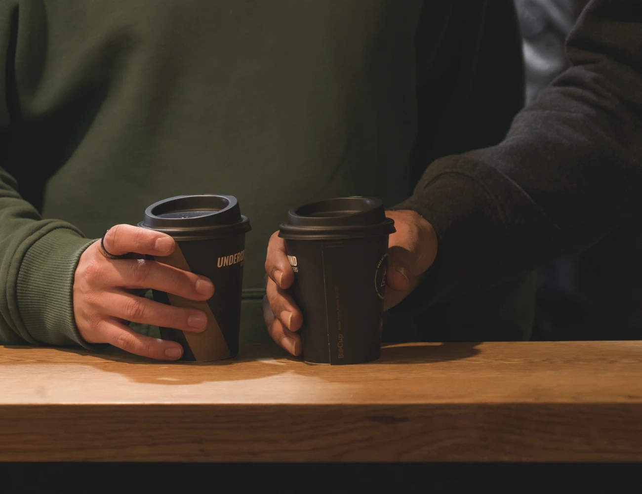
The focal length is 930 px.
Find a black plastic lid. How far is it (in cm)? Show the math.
Position in the image: (338, 220)
Opposite edges: (281, 225), (391, 220)
Size in the image = √((391 − 281)² + (225 − 220)²) = 110 px
Physical size ≈ 7.7 cm
Distance from the camera = focal length × physical size ÷ size in the image = 930 × 7.7 ÷ 110 = 65.1 cm
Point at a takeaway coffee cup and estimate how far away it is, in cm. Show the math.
Position in the image: (339, 277)
Opposite edges: (336, 198), (341, 363)
Size in the image = √((341 − 336)² + (363 − 198)²) = 165 px
Physical size ≈ 11.8 cm
Distance from the camera = focal length × physical size ÷ size in the image = 930 × 11.8 ÷ 165 = 66.5 cm
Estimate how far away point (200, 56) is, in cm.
88.5
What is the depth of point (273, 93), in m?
0.894
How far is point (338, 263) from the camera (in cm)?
65.6
